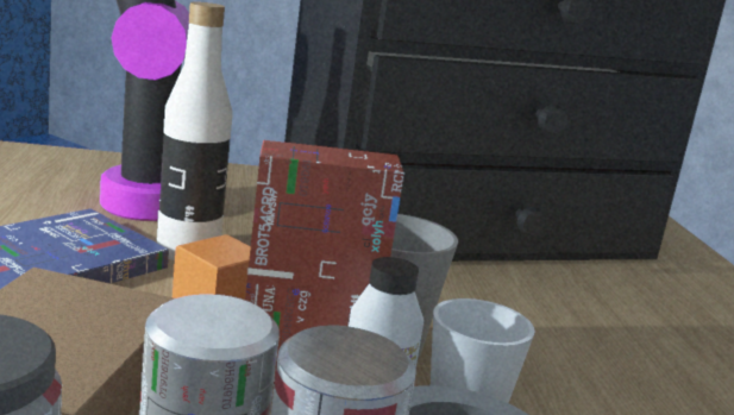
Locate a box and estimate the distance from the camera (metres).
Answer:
(319,231), 0.564 metres

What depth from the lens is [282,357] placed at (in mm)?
404

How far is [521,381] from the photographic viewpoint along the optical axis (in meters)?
0.667

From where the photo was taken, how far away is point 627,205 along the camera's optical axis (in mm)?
921

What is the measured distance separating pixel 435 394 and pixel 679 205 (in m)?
2.451

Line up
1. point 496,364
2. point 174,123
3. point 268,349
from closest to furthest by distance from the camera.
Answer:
point 268,349 → point 496,364 → point 174,123

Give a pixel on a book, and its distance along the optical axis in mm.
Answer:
(44, 247), 727 mm

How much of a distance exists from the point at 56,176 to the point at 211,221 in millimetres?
279

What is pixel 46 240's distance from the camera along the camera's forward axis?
742 mm

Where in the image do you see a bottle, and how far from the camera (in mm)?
(196, 138), 748 mm

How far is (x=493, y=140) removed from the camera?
83.7cm

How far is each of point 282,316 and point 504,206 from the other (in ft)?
1.159

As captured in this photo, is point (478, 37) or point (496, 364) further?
point (478, 37)

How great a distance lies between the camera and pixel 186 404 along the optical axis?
15.82 inches

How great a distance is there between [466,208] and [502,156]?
6.1 cm

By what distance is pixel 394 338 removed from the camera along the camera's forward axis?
538mm

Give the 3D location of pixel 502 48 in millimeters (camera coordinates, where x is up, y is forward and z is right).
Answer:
(147, 806, 125)

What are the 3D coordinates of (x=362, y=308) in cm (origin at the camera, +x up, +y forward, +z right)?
(-6.4, 54.6, -0.3)

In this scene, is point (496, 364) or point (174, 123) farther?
point (174, 123)

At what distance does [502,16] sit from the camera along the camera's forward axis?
2.607 feet
